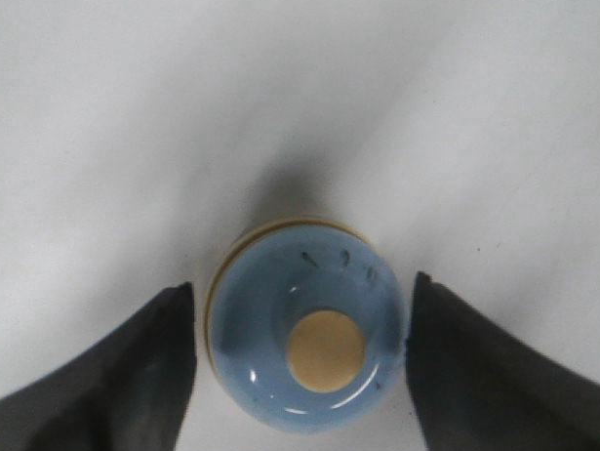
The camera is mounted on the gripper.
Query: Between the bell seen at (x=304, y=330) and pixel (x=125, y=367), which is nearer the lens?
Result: pixel (x=125, y=367)
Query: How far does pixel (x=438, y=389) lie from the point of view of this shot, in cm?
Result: 10.1 centimetres
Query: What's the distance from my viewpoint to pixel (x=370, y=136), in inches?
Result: 6.2 inches
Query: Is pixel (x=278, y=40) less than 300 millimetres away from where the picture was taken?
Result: yep
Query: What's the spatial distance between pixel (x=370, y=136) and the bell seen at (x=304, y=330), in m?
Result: 0.072 metres
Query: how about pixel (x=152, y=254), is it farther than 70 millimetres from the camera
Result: yep
